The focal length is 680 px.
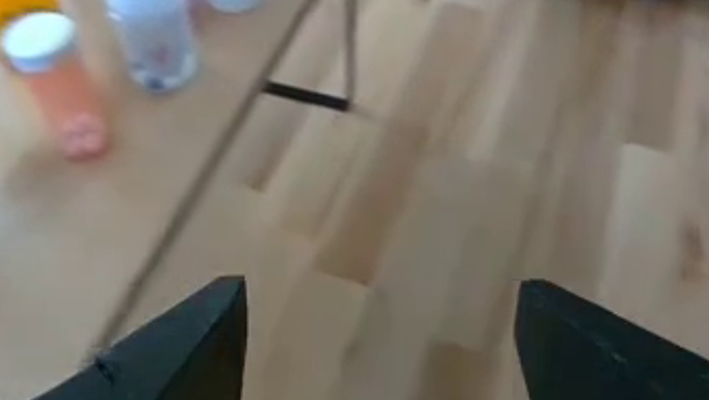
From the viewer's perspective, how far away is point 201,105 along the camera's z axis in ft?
1.026

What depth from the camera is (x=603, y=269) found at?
43.1cm

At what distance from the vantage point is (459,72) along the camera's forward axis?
0.539 meters

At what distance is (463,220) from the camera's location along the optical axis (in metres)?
0.453

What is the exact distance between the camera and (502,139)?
1.630 ft

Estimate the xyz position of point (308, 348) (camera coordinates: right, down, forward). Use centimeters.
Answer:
(-2.7, 8.7, 39.9)

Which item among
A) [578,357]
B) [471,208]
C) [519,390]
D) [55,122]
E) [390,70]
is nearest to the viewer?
[578,357]

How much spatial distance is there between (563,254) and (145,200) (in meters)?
0.273

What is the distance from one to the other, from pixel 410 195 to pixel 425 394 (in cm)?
14.0

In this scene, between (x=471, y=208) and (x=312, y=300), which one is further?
(x=471, y=208)

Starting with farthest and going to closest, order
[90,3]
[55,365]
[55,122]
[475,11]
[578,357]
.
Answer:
[475,11] → [90,3] → [55,122] → [55,365] → [578,357]

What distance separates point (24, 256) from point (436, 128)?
315 millimetres

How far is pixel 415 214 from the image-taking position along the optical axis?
1.499 feet

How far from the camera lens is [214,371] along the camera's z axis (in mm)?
82

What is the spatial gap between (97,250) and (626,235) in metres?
0.331

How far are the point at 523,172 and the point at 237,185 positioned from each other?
0.658 ft

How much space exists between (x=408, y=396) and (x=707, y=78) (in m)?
0.353

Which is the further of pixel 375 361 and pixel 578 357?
pixel 375 361

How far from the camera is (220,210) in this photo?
0.460 metres

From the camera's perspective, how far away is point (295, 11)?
1.159ft

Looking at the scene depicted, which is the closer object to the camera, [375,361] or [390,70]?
[375,361]

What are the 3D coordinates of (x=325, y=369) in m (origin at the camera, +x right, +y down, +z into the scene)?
(-0.017, 0.098, 0.391)

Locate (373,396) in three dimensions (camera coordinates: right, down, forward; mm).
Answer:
(10, 110, 382)
